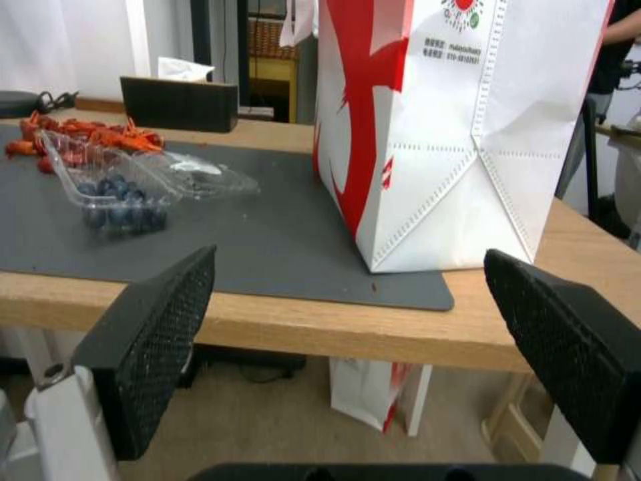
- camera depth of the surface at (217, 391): 47 in
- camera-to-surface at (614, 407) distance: 3 in
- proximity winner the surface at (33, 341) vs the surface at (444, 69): the surface at (444, 69)
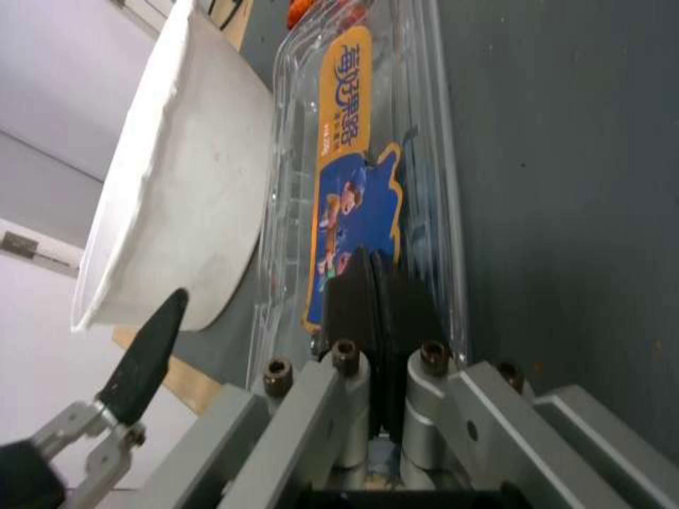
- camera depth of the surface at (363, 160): 6 in
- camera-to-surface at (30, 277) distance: 23 in
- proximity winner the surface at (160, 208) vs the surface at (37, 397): the surface at (160, 208)
